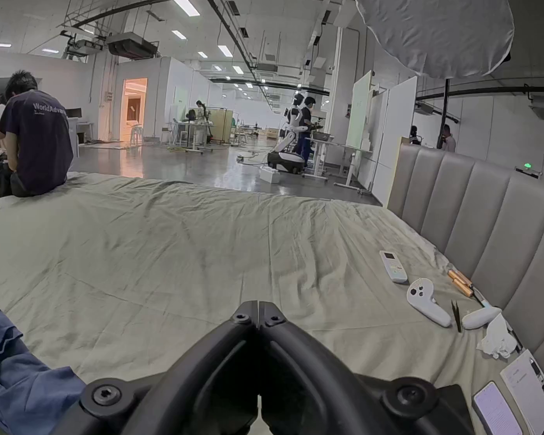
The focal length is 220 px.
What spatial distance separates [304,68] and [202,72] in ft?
11.927

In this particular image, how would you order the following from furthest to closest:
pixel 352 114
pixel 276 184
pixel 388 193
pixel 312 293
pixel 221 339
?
pixel 352 114
pixel 276 184
pixel 388 193
pixel 312 293
pixel 221 339

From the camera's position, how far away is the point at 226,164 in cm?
427.6

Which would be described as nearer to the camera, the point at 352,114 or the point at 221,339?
the point at 221,339

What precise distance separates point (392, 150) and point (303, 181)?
5.105ft

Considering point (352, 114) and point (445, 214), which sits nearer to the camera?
point (445, 214)

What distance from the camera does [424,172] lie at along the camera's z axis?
0.754 meters

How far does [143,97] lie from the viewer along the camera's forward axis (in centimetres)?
583.2

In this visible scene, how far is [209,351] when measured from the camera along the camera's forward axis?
0.070m

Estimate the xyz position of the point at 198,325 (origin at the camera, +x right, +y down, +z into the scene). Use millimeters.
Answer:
(-113, 172, 312)

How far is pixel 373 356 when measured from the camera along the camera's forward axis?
289mm

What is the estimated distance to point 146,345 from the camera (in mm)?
252

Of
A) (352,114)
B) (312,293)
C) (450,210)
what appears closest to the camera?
(312,293)

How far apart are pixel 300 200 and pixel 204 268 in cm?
63.8

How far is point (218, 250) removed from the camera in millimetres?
523

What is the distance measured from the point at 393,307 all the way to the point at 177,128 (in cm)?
703.9

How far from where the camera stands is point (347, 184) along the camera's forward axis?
373.4 centimetres

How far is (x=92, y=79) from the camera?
460.8cm

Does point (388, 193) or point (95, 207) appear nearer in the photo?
point (95, 207)

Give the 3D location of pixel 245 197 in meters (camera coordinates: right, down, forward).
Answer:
(-0.112, -0.084, 0.925)

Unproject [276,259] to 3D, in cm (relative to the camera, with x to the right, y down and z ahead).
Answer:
(1.2, 10.1, 52.4)

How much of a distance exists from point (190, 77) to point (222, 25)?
227.0 centimetres

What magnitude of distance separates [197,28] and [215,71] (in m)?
1.766
